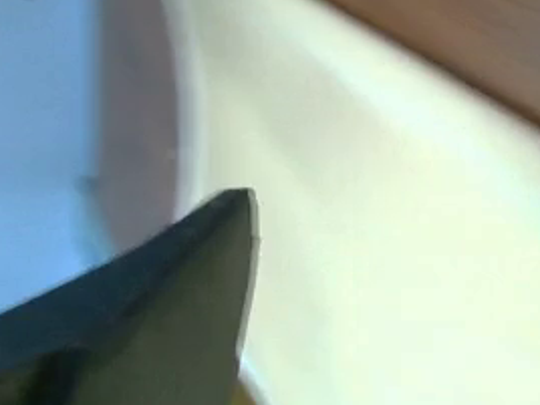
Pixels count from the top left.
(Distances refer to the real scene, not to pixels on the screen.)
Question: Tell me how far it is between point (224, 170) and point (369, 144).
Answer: about 168 millimeters

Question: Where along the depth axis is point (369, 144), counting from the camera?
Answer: about 306 millimeters

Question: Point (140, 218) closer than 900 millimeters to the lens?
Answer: yep

